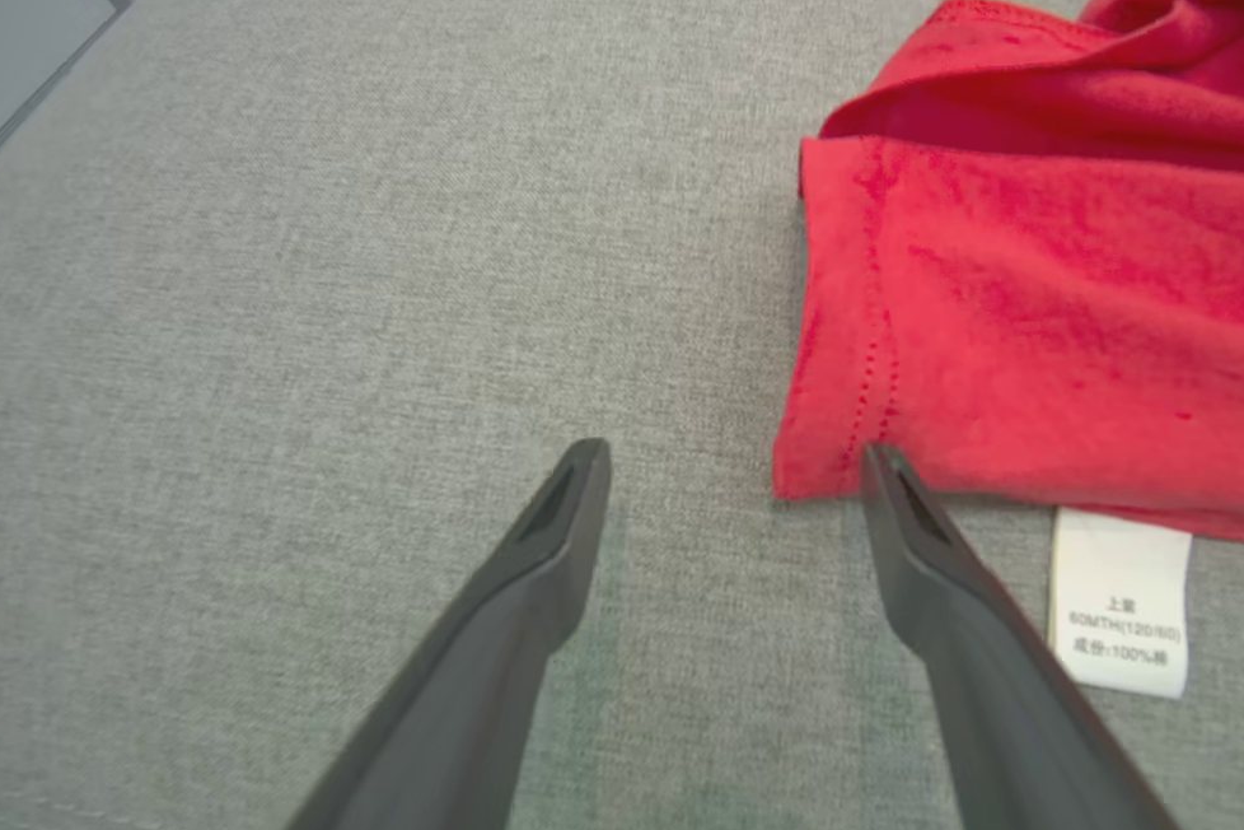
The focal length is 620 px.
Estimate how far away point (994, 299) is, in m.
0.114
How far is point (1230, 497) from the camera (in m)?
0.109
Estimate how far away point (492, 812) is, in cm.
6.5
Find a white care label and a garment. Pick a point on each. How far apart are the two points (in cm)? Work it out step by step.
White care label: pixel (1114, 629), depth ≈ 11.5 cm
Garment: pixel (1149, 323), depth ≈ 10.8 cm
Difference across the image ≈ 5.7 cm
Depth difference = 11.5 - 10.8 = 0.7 cm
Total distance = √(difference across the image² + depth difference²) = √(5.7² + 0.7²) = 5.7 cm
